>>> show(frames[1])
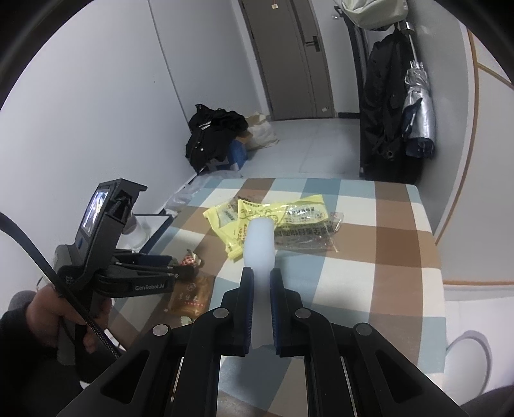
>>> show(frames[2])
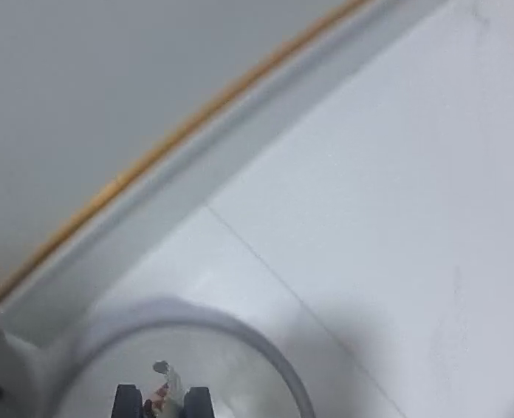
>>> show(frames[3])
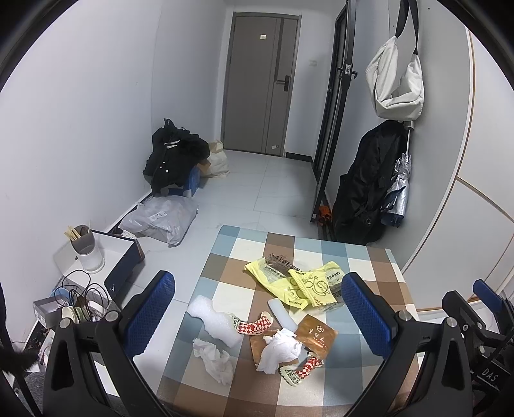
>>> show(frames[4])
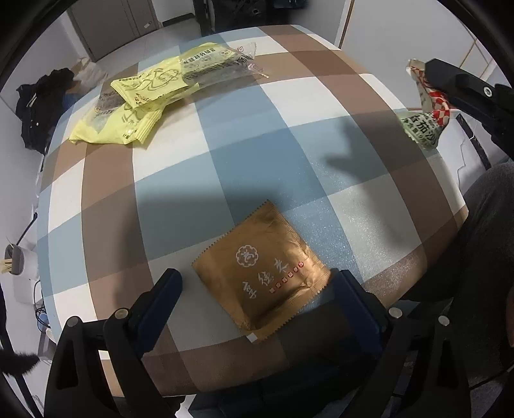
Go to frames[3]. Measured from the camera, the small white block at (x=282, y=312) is 0.276 meters away.
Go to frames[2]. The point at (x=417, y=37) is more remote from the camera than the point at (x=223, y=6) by 0.217 meters.
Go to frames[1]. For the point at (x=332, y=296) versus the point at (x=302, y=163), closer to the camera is the point at (x=332, y=296).
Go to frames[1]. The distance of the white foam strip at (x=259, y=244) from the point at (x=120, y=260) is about 0.177 meters.
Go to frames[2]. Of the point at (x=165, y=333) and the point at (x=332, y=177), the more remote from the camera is the point at (x=332, y=177).
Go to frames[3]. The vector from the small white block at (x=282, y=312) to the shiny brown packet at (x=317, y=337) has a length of 0.065 meters.
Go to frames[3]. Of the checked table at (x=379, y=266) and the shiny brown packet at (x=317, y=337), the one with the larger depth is the checked table.
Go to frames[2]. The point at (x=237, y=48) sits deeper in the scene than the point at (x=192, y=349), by 0.202 meters.
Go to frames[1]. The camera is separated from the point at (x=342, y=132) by 1.604 meters.
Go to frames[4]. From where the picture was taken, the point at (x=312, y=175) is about 0.124 meters away.
